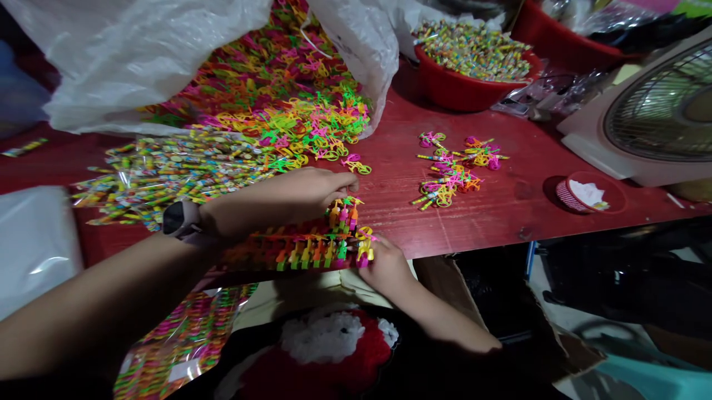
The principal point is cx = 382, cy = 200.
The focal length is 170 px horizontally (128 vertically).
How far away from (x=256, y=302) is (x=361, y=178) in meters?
0.406

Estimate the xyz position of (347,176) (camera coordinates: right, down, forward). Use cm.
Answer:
(-4.2, -3.8, 21.2)

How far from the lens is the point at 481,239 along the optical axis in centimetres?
36.4

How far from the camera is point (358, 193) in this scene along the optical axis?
38.0cm

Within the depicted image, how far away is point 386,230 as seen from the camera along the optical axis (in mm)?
348

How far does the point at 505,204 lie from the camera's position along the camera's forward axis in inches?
16.26

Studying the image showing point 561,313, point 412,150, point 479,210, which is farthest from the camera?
point 561,313

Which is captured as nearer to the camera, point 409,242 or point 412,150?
point 409,242

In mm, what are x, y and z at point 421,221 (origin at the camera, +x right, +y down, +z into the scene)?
(83, 61, 367)

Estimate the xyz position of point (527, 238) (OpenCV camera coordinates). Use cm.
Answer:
(31.6, 11.1, 37.8)

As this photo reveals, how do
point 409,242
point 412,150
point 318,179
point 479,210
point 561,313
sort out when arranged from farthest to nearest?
point 561,313
point 412,150
point 479,210
point 409,242
point 318,179

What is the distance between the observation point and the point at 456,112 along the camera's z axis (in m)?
0.544

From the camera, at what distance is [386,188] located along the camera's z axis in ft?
1.283

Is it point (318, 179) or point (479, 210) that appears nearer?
point (318, 179)

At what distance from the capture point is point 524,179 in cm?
45.3

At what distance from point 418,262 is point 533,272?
744mm

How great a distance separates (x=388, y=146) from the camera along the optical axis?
1.459 feet

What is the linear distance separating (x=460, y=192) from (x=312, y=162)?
35.8cm

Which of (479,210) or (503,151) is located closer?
(479,210)

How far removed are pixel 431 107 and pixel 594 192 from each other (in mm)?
540

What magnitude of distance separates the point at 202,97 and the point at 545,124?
0.939 m

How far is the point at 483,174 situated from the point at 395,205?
258 millimetres

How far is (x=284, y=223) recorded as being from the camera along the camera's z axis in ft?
0.602
